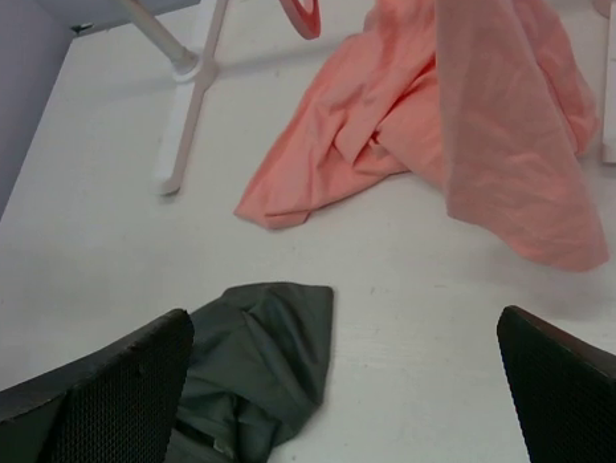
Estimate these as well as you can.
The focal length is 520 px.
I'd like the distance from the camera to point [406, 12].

About 559 mm.

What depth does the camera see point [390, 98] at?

491 mm.

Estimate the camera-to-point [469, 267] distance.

Somewhere near 437 mm.

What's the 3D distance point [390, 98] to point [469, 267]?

About 176 mm, straight-line.

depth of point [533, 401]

Close to 119 mm.

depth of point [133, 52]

833 mm.

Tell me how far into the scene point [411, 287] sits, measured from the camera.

457 mm.

